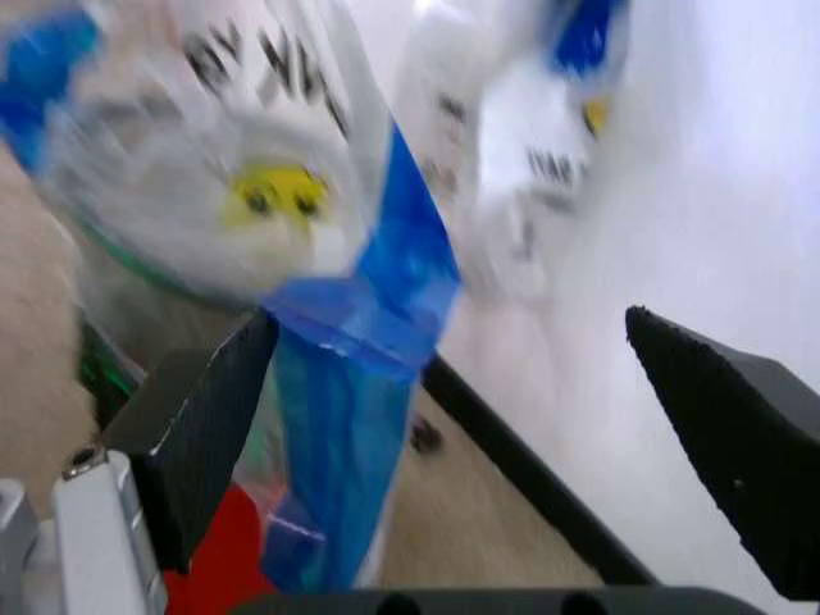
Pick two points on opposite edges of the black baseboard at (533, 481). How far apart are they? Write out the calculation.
True size ≈ 4.3 cm
Edge pixels: (522, 493), (547, 469)
Apparent size = √((547 - 522)² + (493 - 469)²) = 35 px
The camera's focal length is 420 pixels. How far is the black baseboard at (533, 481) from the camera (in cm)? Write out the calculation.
Depth = focal length · true size / apparent size = 420 · 4.3 / 35 = 51.6 cm
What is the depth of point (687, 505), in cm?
44.3
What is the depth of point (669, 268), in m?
0.423
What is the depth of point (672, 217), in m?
0.415
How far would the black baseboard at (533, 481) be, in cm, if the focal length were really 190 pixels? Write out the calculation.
Depth = focal length · true size / apparent size = 190 · 4.3 / 35 = 23.3 cm
